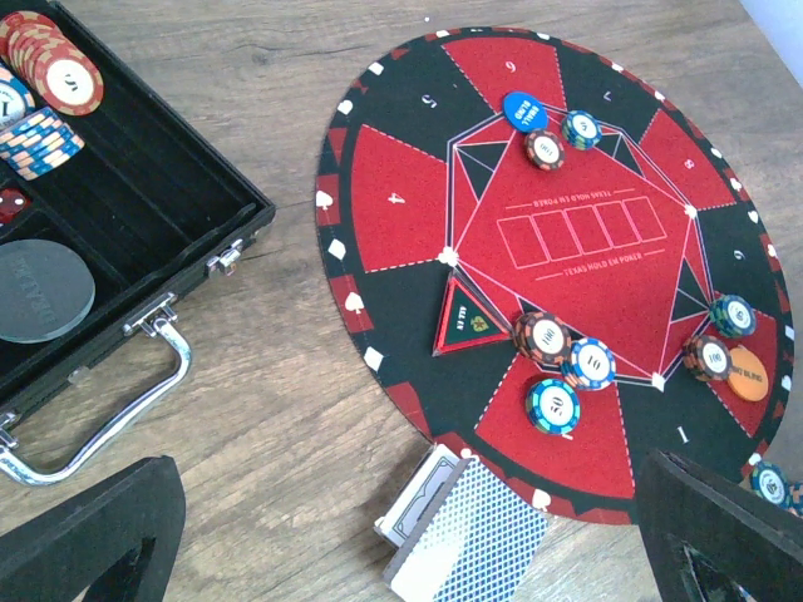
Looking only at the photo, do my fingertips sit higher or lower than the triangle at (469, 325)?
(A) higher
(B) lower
(B) lower
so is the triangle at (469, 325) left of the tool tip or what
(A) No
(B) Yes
(A) No
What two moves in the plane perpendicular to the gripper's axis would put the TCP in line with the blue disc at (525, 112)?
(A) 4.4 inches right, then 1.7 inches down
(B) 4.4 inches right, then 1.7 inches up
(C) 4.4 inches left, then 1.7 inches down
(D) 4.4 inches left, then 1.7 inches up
(B) 4.4 inches right, then 1.7 inches up
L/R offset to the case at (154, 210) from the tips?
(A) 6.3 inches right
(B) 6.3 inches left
(B) 6.3 inches left
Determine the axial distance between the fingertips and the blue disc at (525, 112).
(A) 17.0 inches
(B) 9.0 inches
(A) 17.0 inches
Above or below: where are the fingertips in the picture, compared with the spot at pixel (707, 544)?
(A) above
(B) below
(A) above
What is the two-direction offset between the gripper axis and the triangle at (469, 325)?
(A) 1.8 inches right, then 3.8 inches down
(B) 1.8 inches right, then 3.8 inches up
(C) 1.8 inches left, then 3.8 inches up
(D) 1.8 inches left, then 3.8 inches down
(A) 1.8 inches right, then 3.8 inches down
